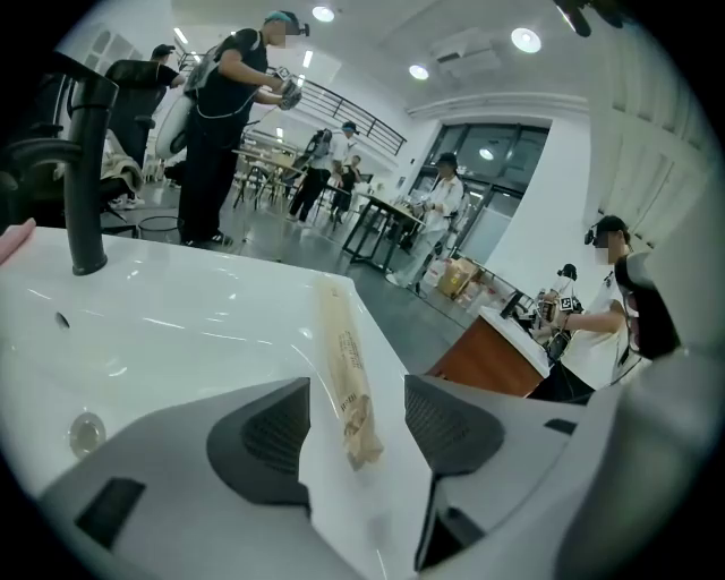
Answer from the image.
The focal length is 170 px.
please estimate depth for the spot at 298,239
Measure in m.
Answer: The spot at 298,239 sits about 1.87 metres away.
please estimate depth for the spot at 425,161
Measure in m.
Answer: The spot at 425,161 sits about 4.48 metres away.
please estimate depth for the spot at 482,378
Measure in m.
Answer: The spot at 482,378 sits about 0.65 metres away.
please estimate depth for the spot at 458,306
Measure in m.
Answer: The spot at 458,306 sits about 2.59 metres away.
